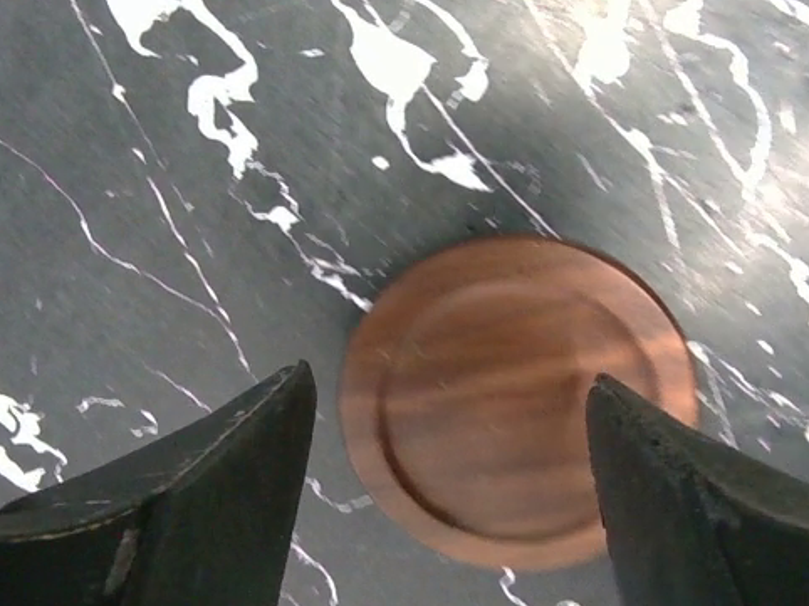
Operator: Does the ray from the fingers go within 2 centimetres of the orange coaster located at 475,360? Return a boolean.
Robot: True
